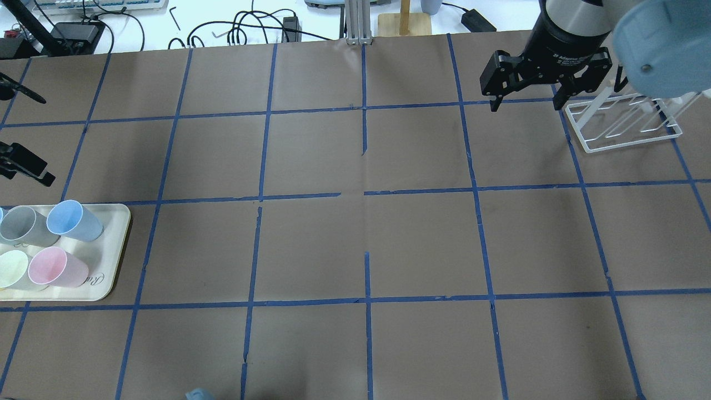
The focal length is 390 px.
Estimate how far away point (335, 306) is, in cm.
77.9
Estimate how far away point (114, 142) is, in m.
0.984
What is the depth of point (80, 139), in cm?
99.2
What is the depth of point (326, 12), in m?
1.236
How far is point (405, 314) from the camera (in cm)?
77.2
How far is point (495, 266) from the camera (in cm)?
80.0
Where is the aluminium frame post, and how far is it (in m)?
(358, 29), 1.019 m
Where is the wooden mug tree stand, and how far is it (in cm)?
(404, 23), 114.6 cm
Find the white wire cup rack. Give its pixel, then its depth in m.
(602, 124), 0.919 m
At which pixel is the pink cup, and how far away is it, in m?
(49, 265), 0.810 m
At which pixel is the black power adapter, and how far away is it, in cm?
(471, 19), 116.2 cm
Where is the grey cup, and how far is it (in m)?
(24, 226), 0.844 m
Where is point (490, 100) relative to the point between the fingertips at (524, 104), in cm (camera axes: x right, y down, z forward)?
-5.7, -0.2, -2.0
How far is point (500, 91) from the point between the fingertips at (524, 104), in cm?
7.2
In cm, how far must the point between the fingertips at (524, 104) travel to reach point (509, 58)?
11.3
